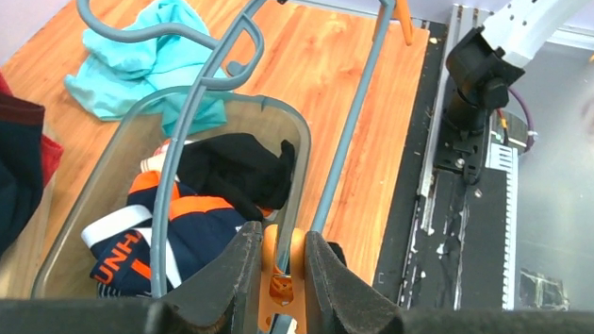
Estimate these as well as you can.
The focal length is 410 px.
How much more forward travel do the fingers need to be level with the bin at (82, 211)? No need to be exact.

187mm

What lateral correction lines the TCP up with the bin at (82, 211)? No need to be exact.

left 236mm

